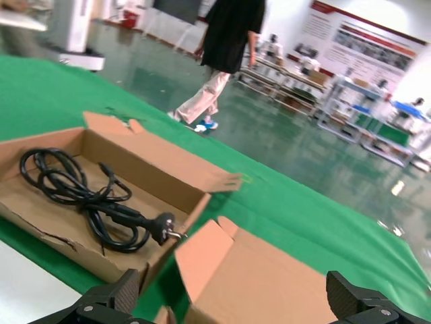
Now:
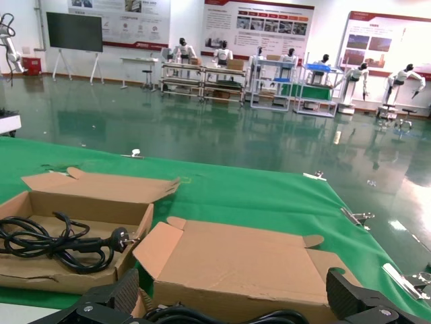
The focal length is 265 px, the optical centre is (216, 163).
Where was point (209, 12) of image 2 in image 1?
[310, 17]
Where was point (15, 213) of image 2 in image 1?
[63, 147]
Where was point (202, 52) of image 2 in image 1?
[288, 55]
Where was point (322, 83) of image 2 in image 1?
[405, 127]
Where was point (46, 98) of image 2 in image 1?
[130, 52]
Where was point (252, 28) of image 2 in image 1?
[349, 46]
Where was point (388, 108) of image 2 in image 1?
out of view
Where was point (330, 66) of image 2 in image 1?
[420, 111]
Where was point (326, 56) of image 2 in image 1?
[420, 100]
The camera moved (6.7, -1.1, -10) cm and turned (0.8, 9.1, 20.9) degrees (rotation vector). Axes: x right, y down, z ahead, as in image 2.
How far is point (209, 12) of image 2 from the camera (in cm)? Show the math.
In image 1: (310, 17)
Lens distortion: small
With the camera's turn undone = (310, 17) rotated by (-0.8, -9.1, -20.9) degrees = (211, 10)
Disparity in x = 211 - 209 = 2 px, too small to triangulate
Estimated depth ≈ 618.9 cm
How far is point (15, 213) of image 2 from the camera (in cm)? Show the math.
In image 1: (63, 147)
Lens distortion: small
With the camera's turn undone = (63, 147) rotated by (-0.8, -9.1, -20.9) degrees = (7, 219)
Disparity in x = 7 - 15 = -8 px, too small to triangulate
Estimated depth ≈ 47.0 cm
